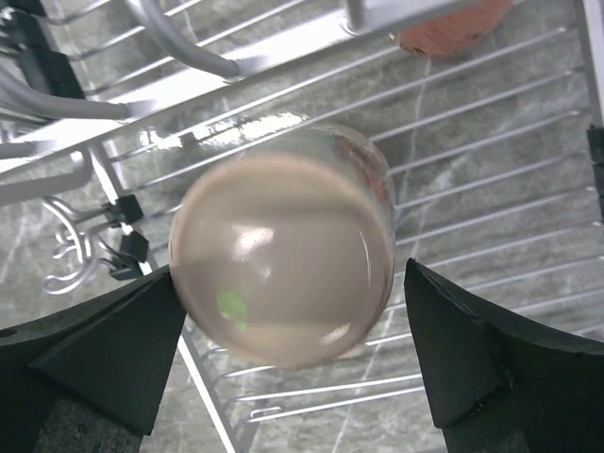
Camera-wise, pixel 172,213 or pixel 344,95, which is closer? pixel 344,95
Where along the depth axis is pixel 536,44, counting from the camera? [inches] 9.7 in
I'd like to know the distance between pixel 344,95 and pixel 94,46. [inches] 8.0 in
Find the distance between pixel 131,168 and pixel 43,66. [inches] 4.1 in
Tell me the distance from the viewpoint to pixel 94,46. [inches] 11.4 in
